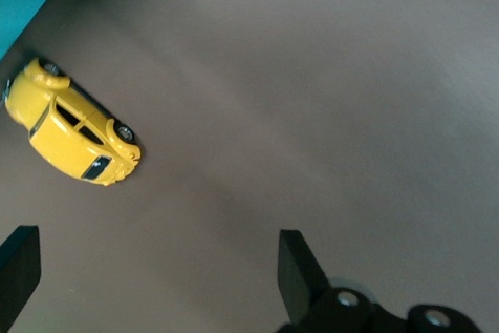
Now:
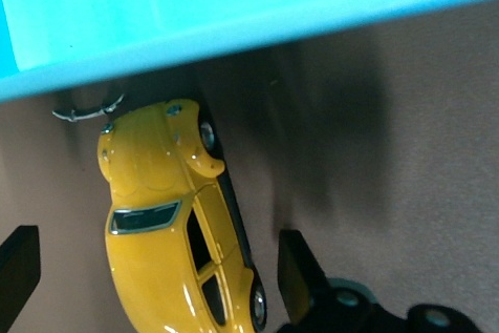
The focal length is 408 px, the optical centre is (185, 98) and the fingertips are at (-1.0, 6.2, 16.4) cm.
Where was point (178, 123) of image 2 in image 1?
[31, 71]
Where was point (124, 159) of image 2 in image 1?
[20, 104]
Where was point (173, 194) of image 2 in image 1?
[46, 102]
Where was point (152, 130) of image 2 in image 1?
[23, 84]
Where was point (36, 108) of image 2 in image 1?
out of view
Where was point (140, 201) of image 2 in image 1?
[35, 116]
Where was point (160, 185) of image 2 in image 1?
[39, 103]
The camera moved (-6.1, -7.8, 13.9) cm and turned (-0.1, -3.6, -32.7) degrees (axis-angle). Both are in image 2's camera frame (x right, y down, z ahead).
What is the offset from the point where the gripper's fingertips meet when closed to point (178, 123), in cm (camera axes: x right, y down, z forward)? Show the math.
In image 1: (31, 71)
Lens distortion: small
With the camera's turn undone = (31, 71) rotated by (0.1, 3.6, 32.7) degrees = (96, 0)
Parallax in y = 0 − 123 = -123 px
Pixels from centre = 0 − 98 = -98 px
Depth = (focal length × move down − pixels from centre × move ahead) / parallax = (408 × (-7.8) − (-98) × 13.9) / (-123) = (-3182.4 − (-1362.2)) / (-123) = -1820.2 / (-123) = 14.8 cm
Right of the camera = (x − centre x) × depth / focal length = (178 − 185) × 14.8 / 408 = -0.3 cm
Down from the camera = (y − centre y) × depth / focal length = (123 − 98) × 14.8 / 408 = 0.9 cm
From the fingertips = (right, down, depth) − fingertips = (-0.3, 0.9, 14.8) − (-1.0, 6.2, 16.4) = (0.7, -5.3, -1.6) cm
If I closed now, would that point be between the fingertips? no
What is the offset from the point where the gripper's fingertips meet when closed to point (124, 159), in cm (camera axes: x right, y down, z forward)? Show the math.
In image 1: (20, 104)
Lens distortion: small
With the camera's turn undone = (20, 104) rotated by (0.1, 3.6, 32.7) degrees = (70, 22)
Parallax in y = 22 − 159 = -137 px
Pixels from centre = 22 − 98 = -76 px
Depth = (focal length × move down − pixels from centre × move ahead) / parallax = (408 × (-7.8) − (-76) × 13.9) / (-137) = (-3182.4 − (-1056.4)) / (-137) = -2126 / (-137) = 15.5 cm
Right of the camera = (x − centre x) × depth / focal length = (124 − 185) × 15.5 / 408 = -2.3 cm
Down from the camera = (y − centre y) × depth / focal length = (159 − 98) × 15.5 / 408 = 2.3 cm
From the fingertips = (right, down, depth) − fingertips = (-2.3, 2.3, 15.5) − (-1.0, 6.2, 16.4) = (-1.3, -3.9, -0.9) cm
If I closed now, would that point be between the fingertips? no
